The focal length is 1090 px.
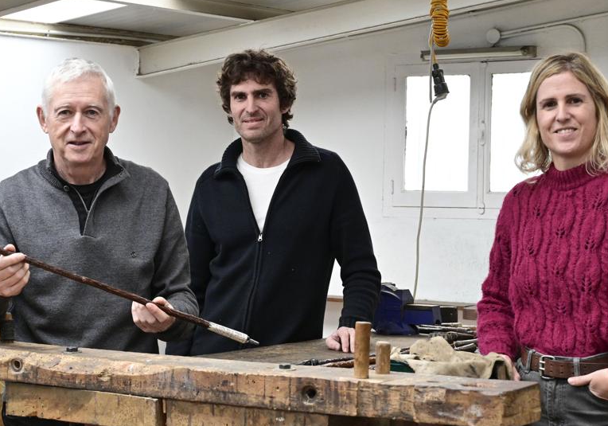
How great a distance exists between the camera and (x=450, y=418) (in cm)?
192

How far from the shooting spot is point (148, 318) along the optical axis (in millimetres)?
2590

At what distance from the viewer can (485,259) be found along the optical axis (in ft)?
21.0

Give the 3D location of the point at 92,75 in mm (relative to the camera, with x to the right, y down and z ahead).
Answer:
(-531, -346, 2740)

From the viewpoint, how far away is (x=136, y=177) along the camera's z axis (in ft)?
9.29

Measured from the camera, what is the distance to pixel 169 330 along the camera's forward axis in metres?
2.75

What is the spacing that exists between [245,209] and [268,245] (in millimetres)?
139

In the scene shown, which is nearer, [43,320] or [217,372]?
[217,372]

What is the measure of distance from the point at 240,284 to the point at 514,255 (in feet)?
3.70

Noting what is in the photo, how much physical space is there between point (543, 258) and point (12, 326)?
1274 millimetres

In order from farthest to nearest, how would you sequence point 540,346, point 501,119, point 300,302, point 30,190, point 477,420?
point 501,119, point 300,302, point 30,190, point 540,346, point 477,420

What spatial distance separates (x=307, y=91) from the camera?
7.12m

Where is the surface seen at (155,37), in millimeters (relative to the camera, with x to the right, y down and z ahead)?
(-962, -1138, 7073)

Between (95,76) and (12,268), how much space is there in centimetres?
58

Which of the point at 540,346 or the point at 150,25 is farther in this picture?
the point at 150,25

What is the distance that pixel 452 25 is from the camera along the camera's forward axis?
652cm

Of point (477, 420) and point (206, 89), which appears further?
point (206, 89)

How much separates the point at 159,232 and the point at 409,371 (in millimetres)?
766

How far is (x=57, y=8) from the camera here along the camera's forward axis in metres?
6.15

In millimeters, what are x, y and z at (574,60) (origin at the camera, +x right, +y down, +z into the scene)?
(584, -327, 2364)

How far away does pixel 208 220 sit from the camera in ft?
11.2

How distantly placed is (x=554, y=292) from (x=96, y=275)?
112 cm

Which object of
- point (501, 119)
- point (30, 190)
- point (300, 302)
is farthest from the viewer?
point (501, 119)
